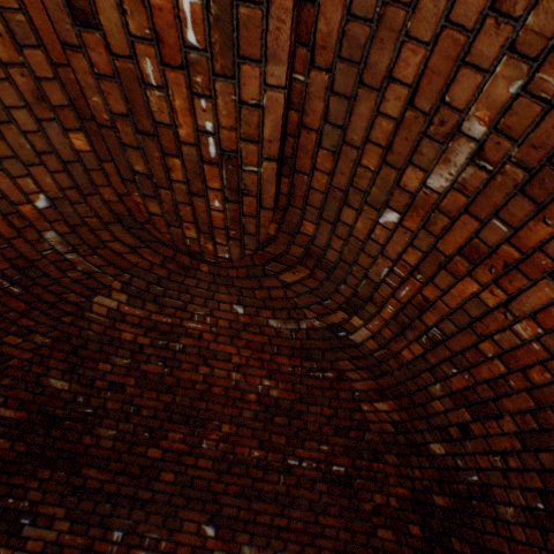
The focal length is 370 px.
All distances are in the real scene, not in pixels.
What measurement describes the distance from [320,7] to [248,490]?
378 cm

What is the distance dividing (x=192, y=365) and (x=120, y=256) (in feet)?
4.16

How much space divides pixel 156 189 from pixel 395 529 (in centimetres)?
351

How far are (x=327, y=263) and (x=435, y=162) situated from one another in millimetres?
1049

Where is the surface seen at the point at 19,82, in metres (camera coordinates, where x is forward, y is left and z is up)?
(1.56, 1.07, 0.81)

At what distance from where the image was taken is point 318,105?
4.67ft

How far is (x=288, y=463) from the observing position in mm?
3564

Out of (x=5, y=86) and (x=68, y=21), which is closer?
(x=68, y=21)

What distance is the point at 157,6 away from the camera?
3.73 feet

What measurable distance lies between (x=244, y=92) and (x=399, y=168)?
2.18 feet

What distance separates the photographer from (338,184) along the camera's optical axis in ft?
5.66

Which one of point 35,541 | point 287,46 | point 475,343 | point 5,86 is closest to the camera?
point 287,46

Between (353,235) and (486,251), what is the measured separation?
2.22ft

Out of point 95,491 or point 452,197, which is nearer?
point 452,197

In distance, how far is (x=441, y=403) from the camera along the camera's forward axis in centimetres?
236

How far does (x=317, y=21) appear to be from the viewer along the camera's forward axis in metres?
1.17

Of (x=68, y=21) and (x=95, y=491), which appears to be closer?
(x=68, y=21)

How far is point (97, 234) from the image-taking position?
99.6 inches

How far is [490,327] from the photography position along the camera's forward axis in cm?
168

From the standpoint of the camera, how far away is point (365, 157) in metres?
1.52

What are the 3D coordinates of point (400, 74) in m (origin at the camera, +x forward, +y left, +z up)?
(1.19, -0.40, 0.66)

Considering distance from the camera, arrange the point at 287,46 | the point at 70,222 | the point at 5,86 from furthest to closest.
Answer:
the point at 70,222, the point at 5,86, the point at 287,46

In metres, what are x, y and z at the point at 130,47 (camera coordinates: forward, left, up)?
(1.27, 0.50, 0.78)
